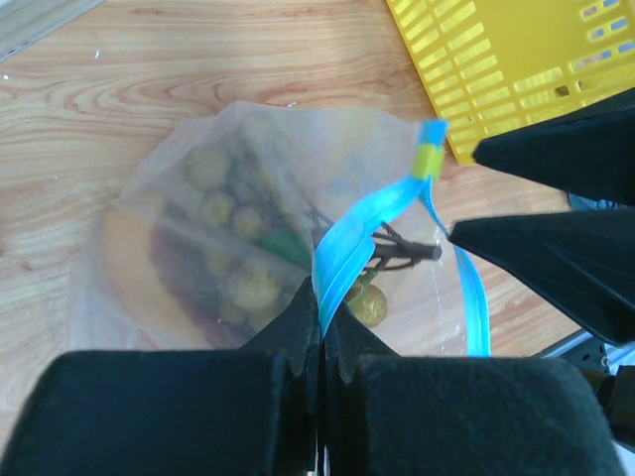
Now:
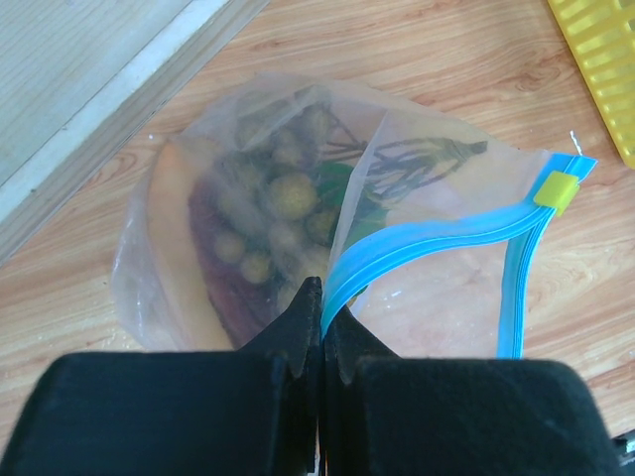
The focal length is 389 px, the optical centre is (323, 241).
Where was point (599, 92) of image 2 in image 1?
[436, 101]
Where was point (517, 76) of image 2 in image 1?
[375, 81]
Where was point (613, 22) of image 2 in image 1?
[440, 43]
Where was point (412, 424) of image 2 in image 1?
on the gripper
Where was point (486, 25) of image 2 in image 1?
[350, 35]
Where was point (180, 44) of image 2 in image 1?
out of view
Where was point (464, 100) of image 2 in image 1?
[332, 93]
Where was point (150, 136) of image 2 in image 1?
[4, 76]
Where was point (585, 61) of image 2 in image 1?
[425, 75]
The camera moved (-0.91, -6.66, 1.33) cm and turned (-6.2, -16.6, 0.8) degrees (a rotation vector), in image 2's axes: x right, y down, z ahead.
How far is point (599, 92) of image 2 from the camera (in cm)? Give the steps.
In image 1: (436, 101)
Lens distortion: small
Corrected for the turn = (436, 101) rotated by (6.2, 16.6, -0.8) degrees = (581, 23)
Disparity in y = 23 − 92 = -69 px
Pixels from centre = 23 − 241 = -218 px
Depth = (focal length × move down − pixels from centre × move ahead) / disparity = (389 × (-6.66) − (-218) × 1.33) / (-69) = (-2590.74 − (-289.94)) / (-69) = -2300.8 / (-69) = 33.3 cm
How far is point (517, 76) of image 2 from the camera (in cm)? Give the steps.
In image 1: (375, 81)
Lens distortion: small
Corrected for the turn = (375, 81) rotated by (6.2, 16.6, -0.8) degrees = (502, 10)
Disparity in y = 10 − 76 = -66 px
Pixels from centre = 10 − 241 = -231 px
Depth = (focal length × move down − pixels from centre × move ahead) / disparity = (389 × (-6.66) − (-231) × 1.33) / (-66) = (-2590.74 − (-307.23)) / (-66) = -2283.51 / (-66) = 34.6 cm
